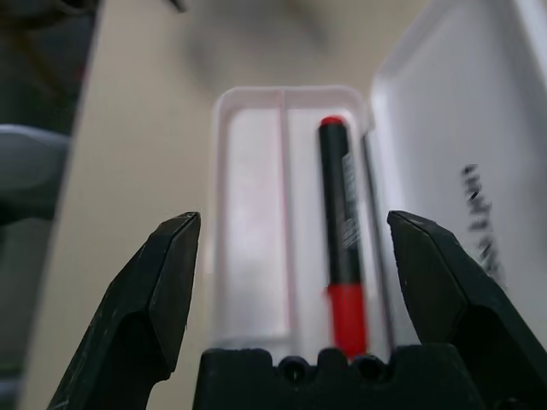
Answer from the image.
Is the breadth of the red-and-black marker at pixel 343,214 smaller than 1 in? Yep.
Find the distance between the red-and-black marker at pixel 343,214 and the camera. About 16.5 cm.
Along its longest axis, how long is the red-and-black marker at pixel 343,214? About 12.1 cm.
